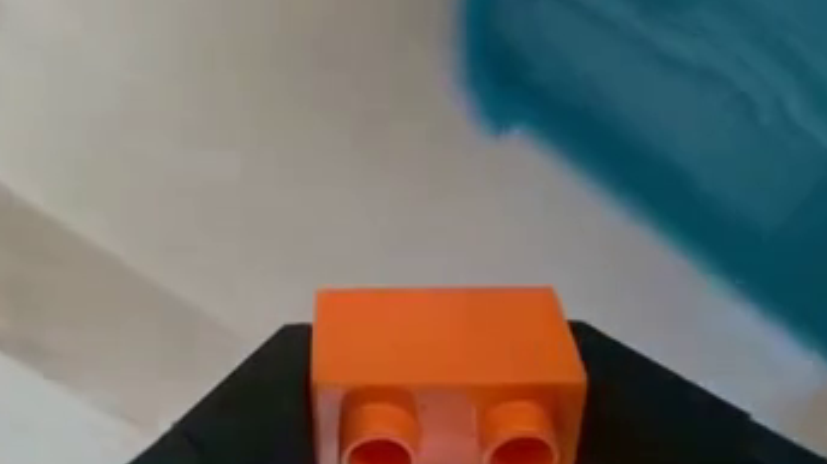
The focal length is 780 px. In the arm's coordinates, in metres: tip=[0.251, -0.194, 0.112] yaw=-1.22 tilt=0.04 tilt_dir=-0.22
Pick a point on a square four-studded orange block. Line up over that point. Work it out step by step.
Square four-studded orange block: at (445, 424)
Spot straight below the gripper: (420, 367)
Error right in the picture ≈ 0.001 m
Error up in the picture ≈ 0.003 m
Picture right, in the arm's axes = (cos(yaw), sin(yaw)) = (cos(-1.22), sin(-1.22)) = (0.344, -0.939)
Picture up, in the arm's axes = (-sin(yaw), cos(yaw)) = (0.939, 0.344)
Move = error right × picture right + error up × picture up = 0.001 × (0.344, -0.939) + 0.003 × (0.939, 0.344) = (0.003, 0.000) m
New position = tip + move = (0.251, -0.194) + (0.003, 0.000) = (0.254, -0.194) m
Distance to move = √(0.003² + 0.000²) = 0.003 m
Already lined up (within 0.02 m)? 0.003 < 0.02, so yes
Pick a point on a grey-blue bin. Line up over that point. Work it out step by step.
Grey-blue bin: at (808, 68)
Spot straight below the gripper: (420, 367)
Error right in the picture ≈ 0.127 m
Error up in the picture ≈ 0.027 m
Picture right, in the arm's axes = (cos(yaw), sin(yaw)) = (cos(-1.22), sin(-1.22)) = (0.344, -0.939)
Picture up, in the arm's axes = (-sin(yaw), cos(yaw)) = (0.939, 0.344)
Move = error right × picture right + error up × picture up = 0.127 × (0.344, -0.939) + 0.027 × (0.939, 0.344) = (0.069, -0.110) m
New position = tip + move = (0.251, -0.194) + (0.069, -0.110) = (0.320, -0.304) m
Distance to move = √(0.069² + (-0.110)²) = 0.130 m
Already lined up (within 0.02 m)? 0.130 ≥ 0.02, so no
